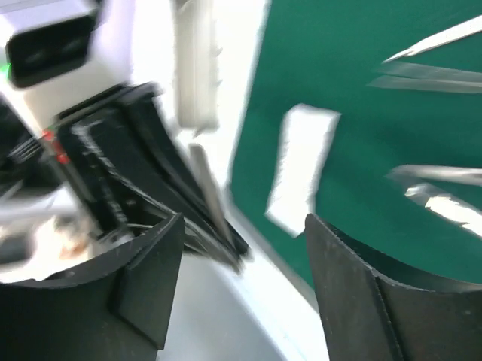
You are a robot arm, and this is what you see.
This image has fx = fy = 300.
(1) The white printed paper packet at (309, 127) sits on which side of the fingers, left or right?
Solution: right
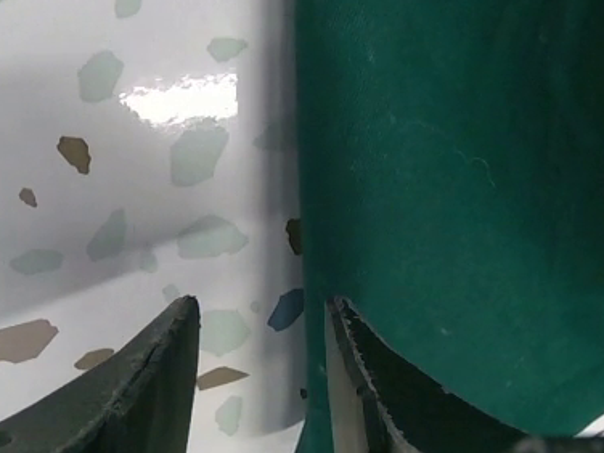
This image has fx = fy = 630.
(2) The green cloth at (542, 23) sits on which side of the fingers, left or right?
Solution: right
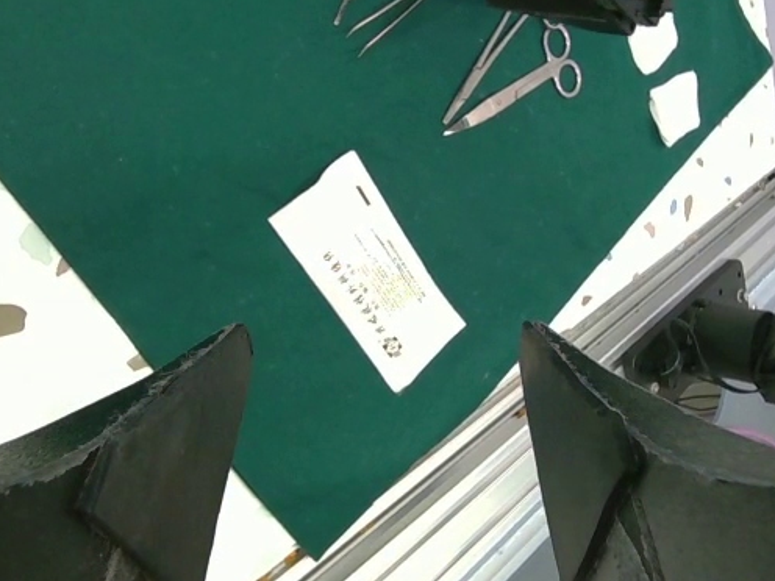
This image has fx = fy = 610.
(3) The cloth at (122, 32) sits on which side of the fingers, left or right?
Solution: left
